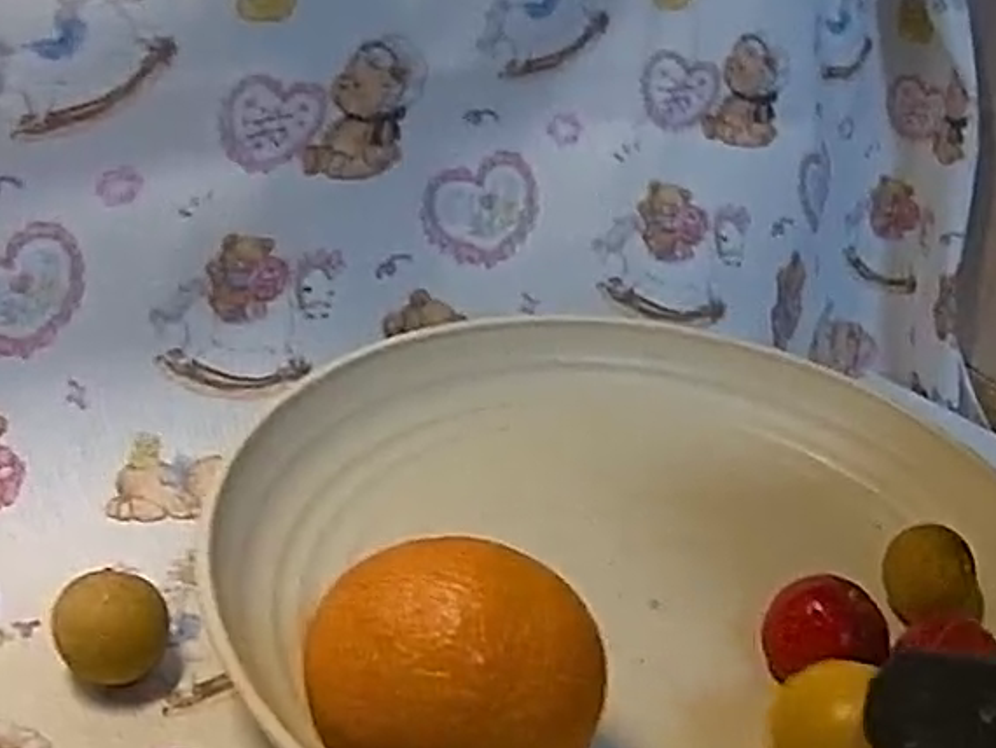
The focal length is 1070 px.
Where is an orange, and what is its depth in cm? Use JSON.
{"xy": [456, 671], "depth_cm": 15.9}
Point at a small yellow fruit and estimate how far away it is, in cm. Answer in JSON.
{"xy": [107, 623], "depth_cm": 19.8}
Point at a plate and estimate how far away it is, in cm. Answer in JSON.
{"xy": [680, 474], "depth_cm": 27.2}
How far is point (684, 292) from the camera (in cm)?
32.0
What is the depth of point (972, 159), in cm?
33.7
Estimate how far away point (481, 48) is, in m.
0.27
